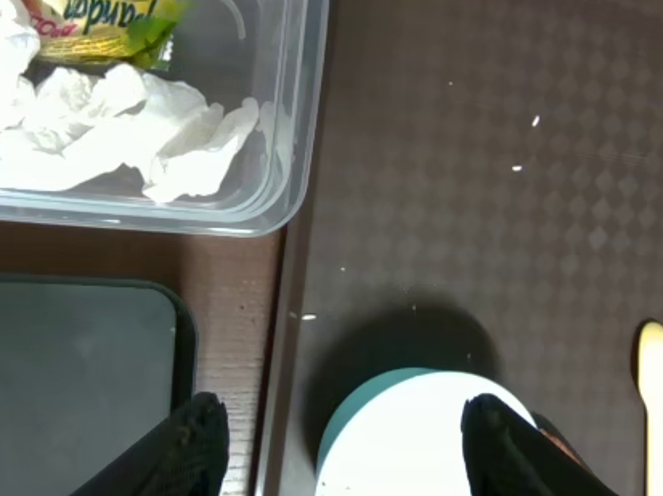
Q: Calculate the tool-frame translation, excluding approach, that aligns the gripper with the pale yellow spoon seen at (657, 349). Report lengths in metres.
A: Right by 0.201 metres, down by 0.137 metres
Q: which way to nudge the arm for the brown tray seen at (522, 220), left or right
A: Right
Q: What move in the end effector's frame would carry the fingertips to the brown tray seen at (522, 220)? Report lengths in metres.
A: Right by 0.106 metres, down by 0.054 metres, forward by 0.209 metres
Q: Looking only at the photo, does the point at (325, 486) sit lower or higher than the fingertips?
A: Lower
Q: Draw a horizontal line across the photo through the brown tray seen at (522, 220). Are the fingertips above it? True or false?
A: False
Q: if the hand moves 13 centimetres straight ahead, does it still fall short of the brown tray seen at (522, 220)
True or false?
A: True
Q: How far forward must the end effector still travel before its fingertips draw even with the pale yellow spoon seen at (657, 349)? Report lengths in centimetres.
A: 19.4 centimetres
